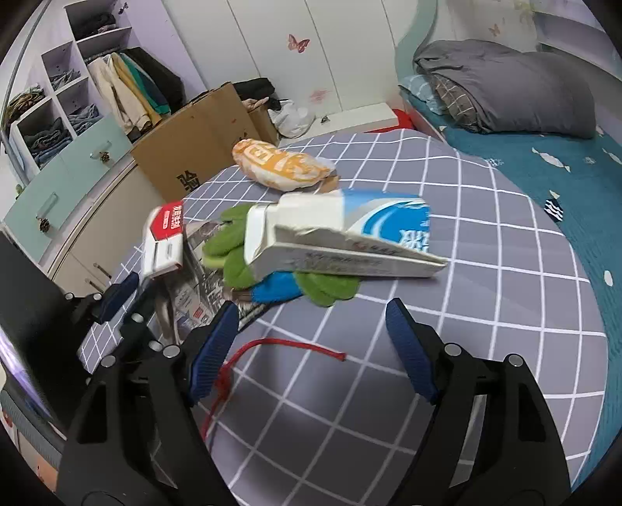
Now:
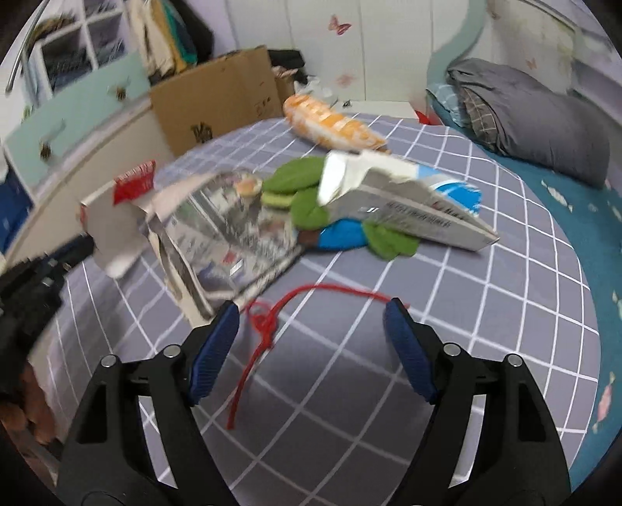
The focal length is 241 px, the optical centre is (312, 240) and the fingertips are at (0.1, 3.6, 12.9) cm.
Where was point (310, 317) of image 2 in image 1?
[258, 370]
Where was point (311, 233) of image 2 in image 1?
[245, 290]
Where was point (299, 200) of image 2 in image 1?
[231, 260]
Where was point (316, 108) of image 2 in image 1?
[259, 151]
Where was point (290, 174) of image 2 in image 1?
[224, 235]
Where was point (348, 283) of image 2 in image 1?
[289, 336]
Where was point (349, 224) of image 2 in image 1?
[281, 276]
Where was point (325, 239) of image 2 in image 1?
[260, 295]
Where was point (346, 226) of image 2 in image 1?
[279, 279]
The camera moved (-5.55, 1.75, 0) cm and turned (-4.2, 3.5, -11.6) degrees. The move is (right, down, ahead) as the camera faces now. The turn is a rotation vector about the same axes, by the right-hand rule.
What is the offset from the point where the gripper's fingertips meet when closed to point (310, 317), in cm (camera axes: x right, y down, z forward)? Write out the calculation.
Same point in image 1: (258, 370)
Lens distortion: too large to triangulate
Depth: about 13.3 cm
Right of the camera: about -0.2 cm
Down from the camera: about 4.4 cm
From the fingertips = (right, down, depth) - fingertips = (-0.2, 4.4, 13.3) - (0.1, 3.6, 12.9) = (-0.3, 0.8, 0.4) cm
Between the fingers? yes
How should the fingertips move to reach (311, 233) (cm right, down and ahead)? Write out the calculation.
Same point in image 1: (245, 290)
Lens distortion: small
Corrected for the turn = (245, 290) rotated by (4.2, -3.5, 11.6) degrees = (223, 257)
Disparity in x = 223 - 311 = -88 px
Pixels from centre = 223 - 312 = -89 px
Depth = (focal length * move right - pixels from centre * move ahead) / disparity = (241 * (-5.55) - (-89) * 0) / (-88) = (-1337.55 - 0) / (-88) = -1337.55 / (-88) = 15.2 cm
Right of the camera = (x - centre x) * depth / focal length = (311 - 312) * 15.2 / 241 = -0.1 cm
Down from the camera = (y - centre y) * depth / focal length = (233 - 240) * 15.2 / 241 = -0.4 cm
From the fingertips = (right, down, depth) - fingertips = (-0.1, -0.4, 15.2) - (0.1, 3.6, 12.9) = (-0.2, -4.0, 2.3) cm
Between the fingers? no
